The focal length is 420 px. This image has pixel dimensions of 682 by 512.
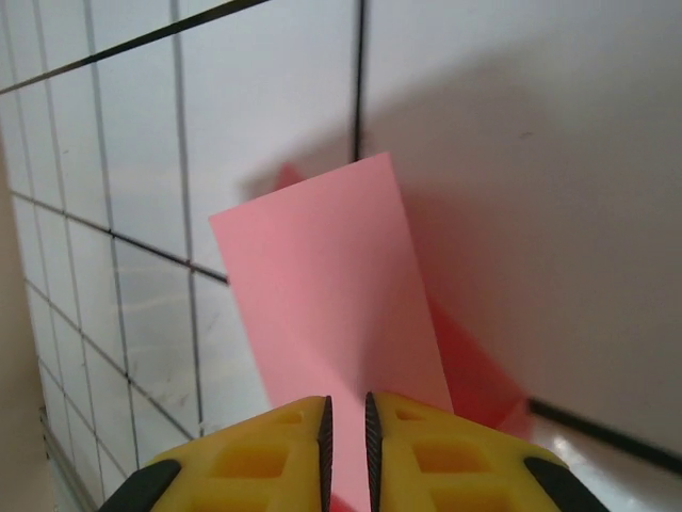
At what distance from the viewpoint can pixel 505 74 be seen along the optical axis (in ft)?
0.279

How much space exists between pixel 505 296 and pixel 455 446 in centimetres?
3.7

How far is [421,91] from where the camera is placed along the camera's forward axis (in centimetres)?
9.9

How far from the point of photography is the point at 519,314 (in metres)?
0.092

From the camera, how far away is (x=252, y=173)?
150 millimetres

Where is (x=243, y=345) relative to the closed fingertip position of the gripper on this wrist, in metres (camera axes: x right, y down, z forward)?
(-0.042, 0.000, 0.081)

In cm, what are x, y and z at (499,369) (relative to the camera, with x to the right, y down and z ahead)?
(3.7, 2.5, 9.7)

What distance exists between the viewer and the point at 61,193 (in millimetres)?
327

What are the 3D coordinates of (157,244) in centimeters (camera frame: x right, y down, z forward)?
(-9.5, -0.8, 21.6)

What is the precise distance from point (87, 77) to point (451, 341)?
260 mm

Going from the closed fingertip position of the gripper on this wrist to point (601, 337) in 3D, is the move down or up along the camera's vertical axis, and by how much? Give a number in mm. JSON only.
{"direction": "up", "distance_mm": 19}

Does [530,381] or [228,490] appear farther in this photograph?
[530,381]

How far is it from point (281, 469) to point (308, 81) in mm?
103

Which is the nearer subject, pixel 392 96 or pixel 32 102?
pixel 392 96

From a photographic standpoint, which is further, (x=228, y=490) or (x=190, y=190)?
(x=190, y=190)

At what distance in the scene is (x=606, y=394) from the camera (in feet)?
0.269

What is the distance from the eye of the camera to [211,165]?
0.168 meters

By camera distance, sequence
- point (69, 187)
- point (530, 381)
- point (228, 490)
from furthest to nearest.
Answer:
1. point (69, 187)
2. point (530, 381)
3. point (228, 490)

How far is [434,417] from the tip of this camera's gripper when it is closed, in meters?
0.023

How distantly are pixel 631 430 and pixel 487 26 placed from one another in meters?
0.085

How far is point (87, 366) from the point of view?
0.357 m

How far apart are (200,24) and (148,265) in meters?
0.127

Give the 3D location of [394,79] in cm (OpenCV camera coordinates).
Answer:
(1.3, -4.5, 10.3)

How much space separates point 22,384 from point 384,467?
64.9cm

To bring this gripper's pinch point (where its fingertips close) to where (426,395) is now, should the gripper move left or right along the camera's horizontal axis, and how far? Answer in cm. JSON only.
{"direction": "right", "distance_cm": 1.9}

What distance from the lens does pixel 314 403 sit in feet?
0.274

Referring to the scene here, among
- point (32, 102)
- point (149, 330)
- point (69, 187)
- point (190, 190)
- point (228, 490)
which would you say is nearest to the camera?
point (228, 490)
